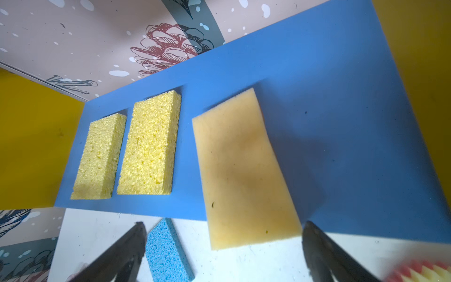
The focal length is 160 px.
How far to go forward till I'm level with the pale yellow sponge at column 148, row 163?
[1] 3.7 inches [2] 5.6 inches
1
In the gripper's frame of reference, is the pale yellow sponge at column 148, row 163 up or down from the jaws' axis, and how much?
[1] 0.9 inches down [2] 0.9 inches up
1
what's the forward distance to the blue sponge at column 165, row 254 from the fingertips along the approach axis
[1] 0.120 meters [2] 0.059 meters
1
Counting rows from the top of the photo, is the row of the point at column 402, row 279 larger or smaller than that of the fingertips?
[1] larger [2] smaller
1
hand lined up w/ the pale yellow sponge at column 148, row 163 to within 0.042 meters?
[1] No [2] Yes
1
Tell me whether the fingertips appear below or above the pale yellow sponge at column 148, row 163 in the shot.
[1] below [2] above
1
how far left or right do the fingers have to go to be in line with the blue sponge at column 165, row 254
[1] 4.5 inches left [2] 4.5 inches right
1
